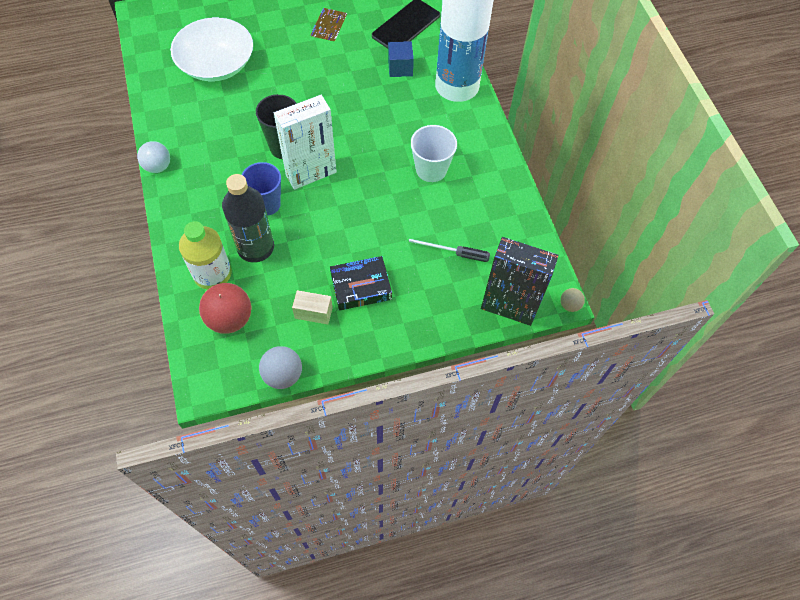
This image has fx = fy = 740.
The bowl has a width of 0.16 metres.
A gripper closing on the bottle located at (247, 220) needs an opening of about 0.06 metres.
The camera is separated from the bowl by 1.49 metres.
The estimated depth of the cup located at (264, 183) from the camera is 1.32 metres.
